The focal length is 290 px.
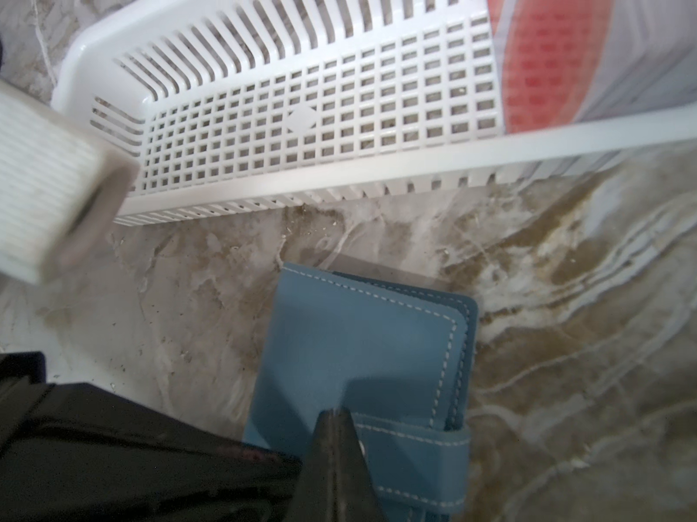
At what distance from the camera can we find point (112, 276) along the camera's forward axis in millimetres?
176

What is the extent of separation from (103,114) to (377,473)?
0.230 meters

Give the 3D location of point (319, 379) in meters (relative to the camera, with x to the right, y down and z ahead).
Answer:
(-0.011, 0.042, 0.110)

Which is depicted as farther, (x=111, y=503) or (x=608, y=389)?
(x=608, y=389)

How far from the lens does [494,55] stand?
0.119 metres

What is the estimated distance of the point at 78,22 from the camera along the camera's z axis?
9.52 inches

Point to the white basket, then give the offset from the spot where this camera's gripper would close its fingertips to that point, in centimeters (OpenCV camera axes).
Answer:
(307, 113), offset (-1.5, -11.8, 4.9)

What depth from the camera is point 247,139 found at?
6.21 inches

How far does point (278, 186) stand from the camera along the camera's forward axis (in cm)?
9.6

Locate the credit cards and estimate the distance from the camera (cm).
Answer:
(556, 68), 8.1 cm

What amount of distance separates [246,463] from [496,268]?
0.104 meters

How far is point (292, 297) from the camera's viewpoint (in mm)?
120

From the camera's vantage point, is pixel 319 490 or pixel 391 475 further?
pixel 391 475

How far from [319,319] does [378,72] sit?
0.107 metres

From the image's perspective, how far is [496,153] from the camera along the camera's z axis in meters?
0.077

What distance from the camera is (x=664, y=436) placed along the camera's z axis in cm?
9.0

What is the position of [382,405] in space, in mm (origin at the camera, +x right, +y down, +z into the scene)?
(11, 45, 99)

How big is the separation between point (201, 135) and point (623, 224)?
0.197 metres

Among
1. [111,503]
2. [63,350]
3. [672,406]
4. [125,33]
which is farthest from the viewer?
[63,350]
